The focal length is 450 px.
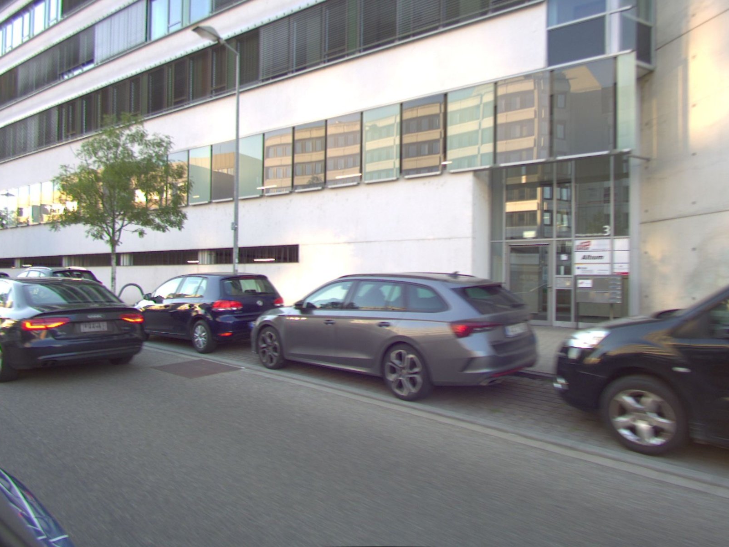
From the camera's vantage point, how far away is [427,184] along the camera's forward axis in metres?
12.6

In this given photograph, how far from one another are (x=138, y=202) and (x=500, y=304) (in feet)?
33.0

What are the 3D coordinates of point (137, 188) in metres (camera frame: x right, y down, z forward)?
(-6.74, -2.44, 13.81)

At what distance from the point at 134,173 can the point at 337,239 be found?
5.95 m

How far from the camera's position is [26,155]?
2608 centimetres

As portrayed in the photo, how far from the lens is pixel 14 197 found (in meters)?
27.0

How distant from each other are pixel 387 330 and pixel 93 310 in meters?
3.81

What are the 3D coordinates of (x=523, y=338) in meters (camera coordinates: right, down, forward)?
(1.81, 0.72, 5.09)

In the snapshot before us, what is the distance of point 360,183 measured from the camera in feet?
45.2

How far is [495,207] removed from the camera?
13369 mm

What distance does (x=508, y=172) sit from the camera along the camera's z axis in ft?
47.7

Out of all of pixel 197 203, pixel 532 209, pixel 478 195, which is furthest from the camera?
pixel 197 203

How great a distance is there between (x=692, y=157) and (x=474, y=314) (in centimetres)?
823

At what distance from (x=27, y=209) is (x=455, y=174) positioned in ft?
82.3

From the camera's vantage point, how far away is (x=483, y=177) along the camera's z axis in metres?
12.5

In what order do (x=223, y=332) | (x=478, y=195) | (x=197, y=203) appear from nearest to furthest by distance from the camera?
(x=223, y=332)
(x=478, y=195)
(x=197, y=203)

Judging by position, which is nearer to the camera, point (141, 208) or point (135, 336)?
point (135, 336)

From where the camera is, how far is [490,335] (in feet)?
15.9

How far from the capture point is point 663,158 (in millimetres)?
10301

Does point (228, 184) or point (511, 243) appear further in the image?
point (228, 184)

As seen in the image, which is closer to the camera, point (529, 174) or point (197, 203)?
point (529, 174)

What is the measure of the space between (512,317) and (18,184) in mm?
30772

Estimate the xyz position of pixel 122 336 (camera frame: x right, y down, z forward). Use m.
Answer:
(-3.22, 0.82, 6.21)
